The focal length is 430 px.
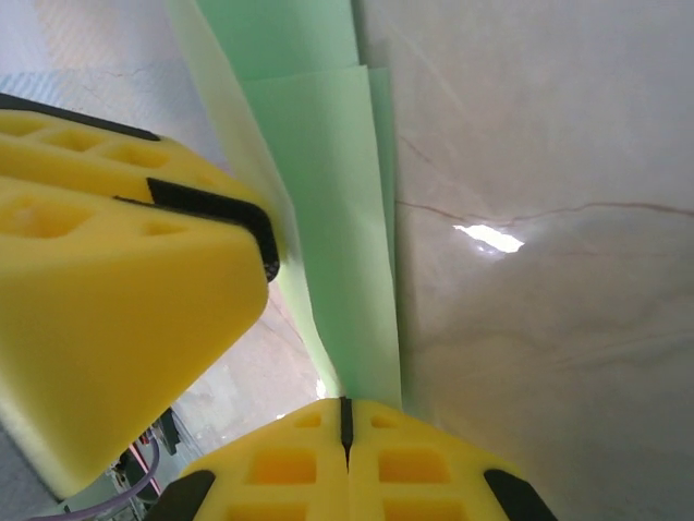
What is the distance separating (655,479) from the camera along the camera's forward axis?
0.06 meters

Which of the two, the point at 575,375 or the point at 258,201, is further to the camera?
the point at 258,201

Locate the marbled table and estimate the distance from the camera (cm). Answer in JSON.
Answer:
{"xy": [543, 271], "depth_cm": 5.9}

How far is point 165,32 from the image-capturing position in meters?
0.12

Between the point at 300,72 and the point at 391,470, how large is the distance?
0.224 feet

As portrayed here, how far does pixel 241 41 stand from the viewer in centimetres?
7.8

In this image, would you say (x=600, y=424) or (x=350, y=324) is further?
(x=350, y=324)

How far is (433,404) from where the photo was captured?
0.289 feet

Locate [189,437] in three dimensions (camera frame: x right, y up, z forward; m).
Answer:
(-0.126, -0.142, 0.339)

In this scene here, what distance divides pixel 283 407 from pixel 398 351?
0.279 ft

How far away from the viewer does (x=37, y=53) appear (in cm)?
24.5

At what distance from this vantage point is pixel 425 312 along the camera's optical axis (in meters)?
0.08

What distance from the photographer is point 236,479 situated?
61 millimetres

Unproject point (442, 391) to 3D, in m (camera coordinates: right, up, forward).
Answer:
(0.019, -0.026, 0.085)

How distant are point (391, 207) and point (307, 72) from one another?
1.05 inches

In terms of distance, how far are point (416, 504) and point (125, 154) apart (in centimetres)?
8.0

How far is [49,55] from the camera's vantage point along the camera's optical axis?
0.23 m
